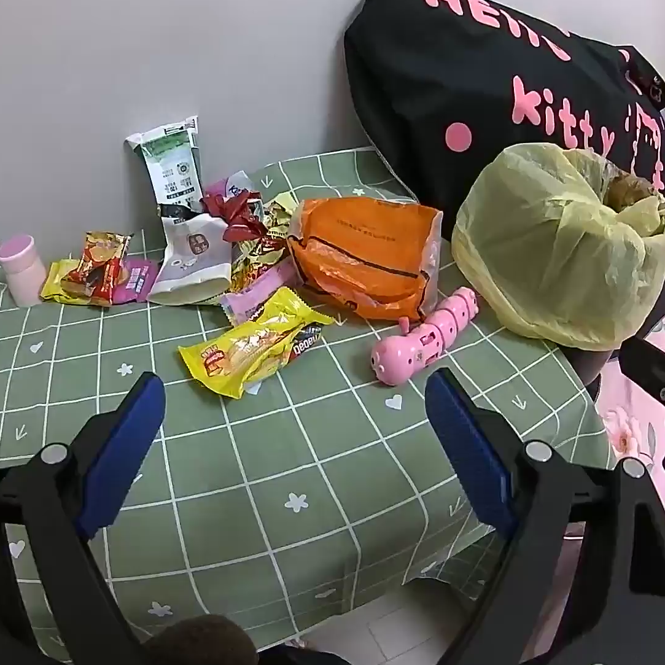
If a pointer moved straight across the picture from right to left, would it pass the pink toy before the yellow wrapper? -> yes
With only rightward moves allowed in the camera's view, which of the green-white pouch or the pink bottle at (x=19, y=268) should be moved to close the gap between them? -> the pink bottle
If this photo were placed immediately to the left of another photo, would the green-white pouch be closer to the join than to this photo's outer edge? -> no
With image x growing to the right, if the target is the yellow wrapper and the gripper is at the pink bottle at (x=19, y=268), is the error (target x minus gripper x) negative or positive? -> positive
